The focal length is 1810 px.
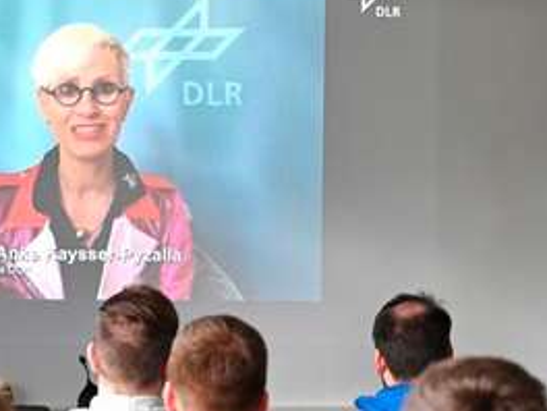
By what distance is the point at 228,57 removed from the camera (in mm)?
8441

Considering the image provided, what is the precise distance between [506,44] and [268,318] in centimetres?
176

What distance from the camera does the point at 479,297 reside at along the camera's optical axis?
875 cm

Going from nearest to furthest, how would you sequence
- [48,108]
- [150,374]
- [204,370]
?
[204,370], [150,374], [48,108]

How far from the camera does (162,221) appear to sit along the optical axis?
27.5ft

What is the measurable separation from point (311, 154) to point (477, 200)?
0.86 metres

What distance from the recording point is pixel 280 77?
847cm

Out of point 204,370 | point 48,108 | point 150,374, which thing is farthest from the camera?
point 48,108

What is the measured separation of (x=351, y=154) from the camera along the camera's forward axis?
859 centimetres

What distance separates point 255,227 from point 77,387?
111cm

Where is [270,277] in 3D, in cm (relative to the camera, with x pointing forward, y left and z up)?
(848, 1, -33)

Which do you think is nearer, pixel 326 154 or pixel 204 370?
pixel 204 370

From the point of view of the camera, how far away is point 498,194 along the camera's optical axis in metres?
8.79

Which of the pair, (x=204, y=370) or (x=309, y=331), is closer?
(x=204, y=370)

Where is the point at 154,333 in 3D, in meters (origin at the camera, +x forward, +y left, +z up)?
(3.98, 0.26, -0.28)

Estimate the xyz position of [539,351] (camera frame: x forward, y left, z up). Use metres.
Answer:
(8.81, -1.29, -0.71)

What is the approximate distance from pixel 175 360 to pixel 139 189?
5110 millimetres

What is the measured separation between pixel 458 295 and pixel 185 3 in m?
1.92

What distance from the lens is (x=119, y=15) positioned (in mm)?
8328

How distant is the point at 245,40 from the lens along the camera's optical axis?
8443 mm

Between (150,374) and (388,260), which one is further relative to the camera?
(388,260)

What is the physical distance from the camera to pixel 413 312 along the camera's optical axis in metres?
4.51

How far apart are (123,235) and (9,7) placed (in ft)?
3.80
